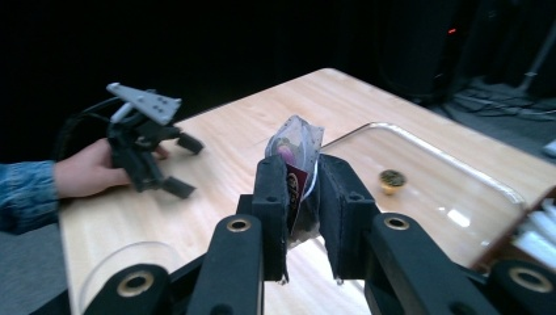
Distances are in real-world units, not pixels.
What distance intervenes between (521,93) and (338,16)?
1.28 metres

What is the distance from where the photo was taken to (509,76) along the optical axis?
1.79m

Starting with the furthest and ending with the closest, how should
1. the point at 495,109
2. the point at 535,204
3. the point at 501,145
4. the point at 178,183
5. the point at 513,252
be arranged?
1. the point at 495,109
2. the point at 501,145
3. the point at 178,183
4. the point at 535,204
5. the point at 513,252

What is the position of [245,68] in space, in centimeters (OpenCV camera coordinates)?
(-14.6, -40.7, 131.3)

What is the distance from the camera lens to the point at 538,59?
5.381 ft

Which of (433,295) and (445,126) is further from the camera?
(445,126)

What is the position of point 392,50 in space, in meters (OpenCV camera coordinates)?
(0.625, -0.579, 1.540)

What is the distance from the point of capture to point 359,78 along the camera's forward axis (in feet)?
5.55

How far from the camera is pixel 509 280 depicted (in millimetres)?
54

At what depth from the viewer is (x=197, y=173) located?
0.43 metres

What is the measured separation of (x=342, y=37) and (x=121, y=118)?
142.3 cm

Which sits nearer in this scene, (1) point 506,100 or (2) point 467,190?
(2) point 467,190

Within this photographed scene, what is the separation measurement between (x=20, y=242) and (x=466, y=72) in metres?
2.29

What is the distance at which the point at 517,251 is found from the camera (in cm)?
26.1

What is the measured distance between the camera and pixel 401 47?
59.16 inches

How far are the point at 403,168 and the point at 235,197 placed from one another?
0.25m

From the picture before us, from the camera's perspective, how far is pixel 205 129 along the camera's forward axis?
52.4 centimetres
